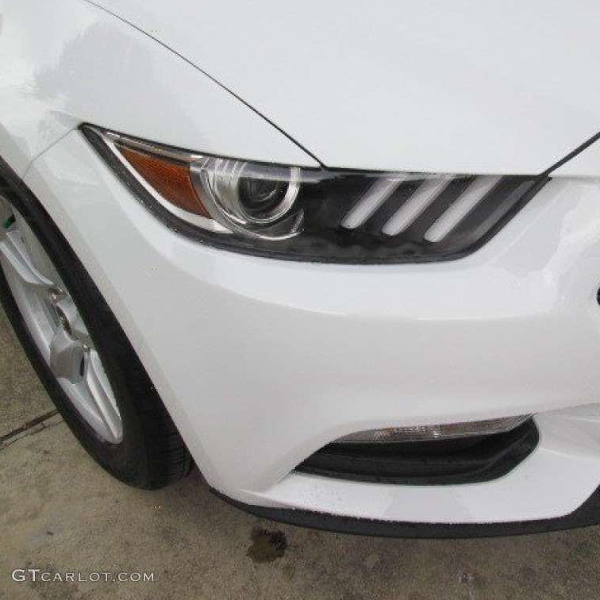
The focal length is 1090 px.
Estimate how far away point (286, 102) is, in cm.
133.4
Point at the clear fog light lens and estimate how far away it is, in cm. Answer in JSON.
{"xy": [434, 431], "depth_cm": 147.0}
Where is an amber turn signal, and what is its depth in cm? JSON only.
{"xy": [166, 178], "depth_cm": 137.5}
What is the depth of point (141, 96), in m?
1.379
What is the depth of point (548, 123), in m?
1.341
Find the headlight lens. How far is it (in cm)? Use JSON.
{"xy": [313, 204], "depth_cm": 136.4}
